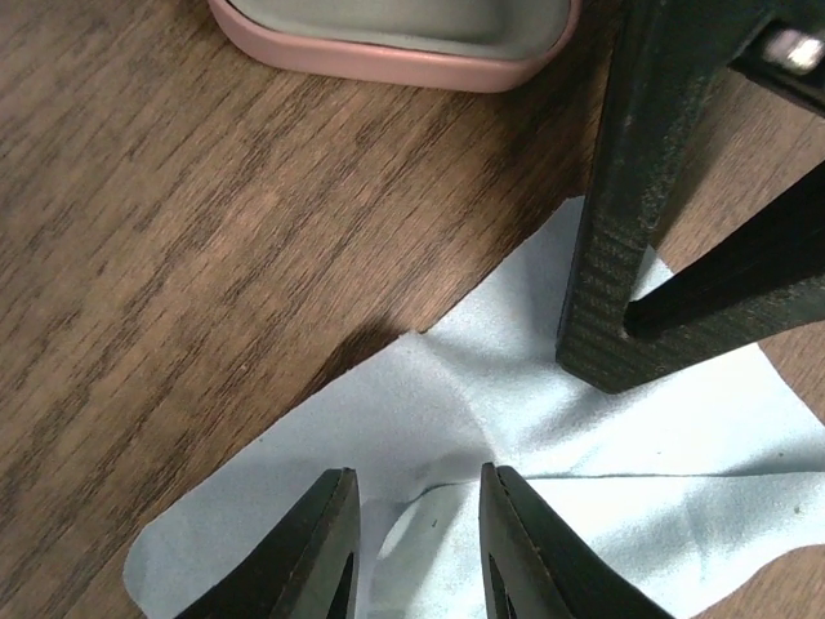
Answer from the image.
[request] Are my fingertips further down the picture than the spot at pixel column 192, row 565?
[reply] No.
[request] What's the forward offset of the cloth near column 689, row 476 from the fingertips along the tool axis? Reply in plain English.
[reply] Looks like 0.019 m.
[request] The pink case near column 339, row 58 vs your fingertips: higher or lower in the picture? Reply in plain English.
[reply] The pink case near column 339, row 58 is higher in the picture.
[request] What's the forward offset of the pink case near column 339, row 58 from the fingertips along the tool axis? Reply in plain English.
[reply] Looks like 0.028 m.
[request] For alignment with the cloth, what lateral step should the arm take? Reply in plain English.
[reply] Something like 0.063 m right.
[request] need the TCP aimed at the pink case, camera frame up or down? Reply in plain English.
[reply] Up, as the camera sees it.
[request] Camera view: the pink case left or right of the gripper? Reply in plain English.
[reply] Left, judging by the image.
